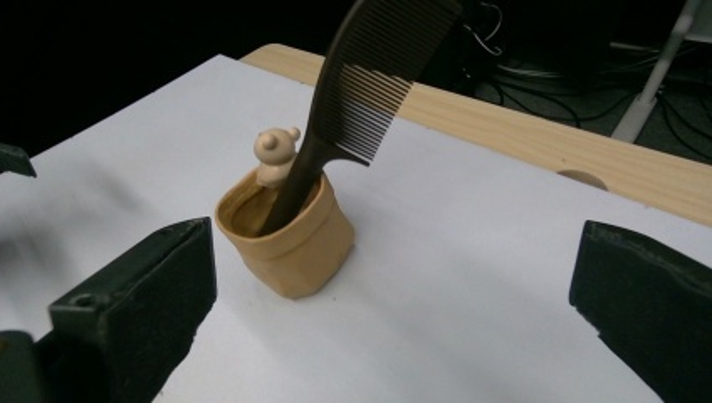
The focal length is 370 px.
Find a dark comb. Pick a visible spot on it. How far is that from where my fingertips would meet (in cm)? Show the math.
Where the fingertips would meet: pixel (384, 222), depth ≈ 11.2 cm
Dark comb: pixel (351, 93), depth ≈ 21.5 cm
Forward = object depth - fingertip depth = 21.5 - 11.2 = 10.3 cm
Right of the fingertips ≈ -1.1 cm
Down from the fingertips ≈ -7.0 cm
Total distance = √(forward² + right² + down²) = √(10.3² + (-1.1)² + (-7.0)²) = 12.5 cm
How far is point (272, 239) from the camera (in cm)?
21.6
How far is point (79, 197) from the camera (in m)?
0.402
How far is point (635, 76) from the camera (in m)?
1.416
